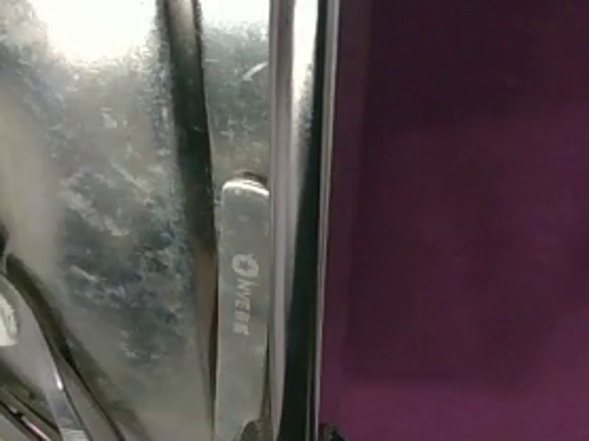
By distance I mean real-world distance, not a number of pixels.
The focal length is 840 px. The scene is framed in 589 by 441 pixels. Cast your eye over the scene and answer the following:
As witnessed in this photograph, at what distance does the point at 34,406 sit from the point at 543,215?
5.38 inches

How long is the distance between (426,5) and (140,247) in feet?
0.260

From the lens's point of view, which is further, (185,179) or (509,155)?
(509,155)

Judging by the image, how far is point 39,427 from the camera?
21.7 centimetres

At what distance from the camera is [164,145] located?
0.166 metres

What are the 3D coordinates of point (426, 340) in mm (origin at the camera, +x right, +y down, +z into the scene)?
(37, 34, 232)

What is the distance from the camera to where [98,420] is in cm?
21.2

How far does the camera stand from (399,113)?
7.84 inches

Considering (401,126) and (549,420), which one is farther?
(549,420)

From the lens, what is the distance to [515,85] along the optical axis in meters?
0.185

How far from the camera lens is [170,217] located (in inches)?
6.88

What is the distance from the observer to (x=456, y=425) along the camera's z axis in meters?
0.246

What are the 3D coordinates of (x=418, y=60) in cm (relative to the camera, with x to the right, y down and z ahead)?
(2.7, -3.5, 19.0)

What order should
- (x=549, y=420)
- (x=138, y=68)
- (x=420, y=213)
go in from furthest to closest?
1. (x=549, y=420)
2. (x=420, y=213)
3. (x=138, y=68)

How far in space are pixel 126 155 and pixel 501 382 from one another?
125 mm

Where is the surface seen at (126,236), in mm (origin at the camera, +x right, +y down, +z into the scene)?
(-36, 4, 181)

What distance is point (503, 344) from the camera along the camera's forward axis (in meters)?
0.224

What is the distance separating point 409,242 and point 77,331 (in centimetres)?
8.6

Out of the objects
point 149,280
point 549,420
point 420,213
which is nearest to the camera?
point 149,280

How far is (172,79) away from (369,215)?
7.6 centimetres

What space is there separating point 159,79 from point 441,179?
0.251ft

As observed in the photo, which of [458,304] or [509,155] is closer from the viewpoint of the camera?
[509,155]

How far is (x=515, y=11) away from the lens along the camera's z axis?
17.7 cm
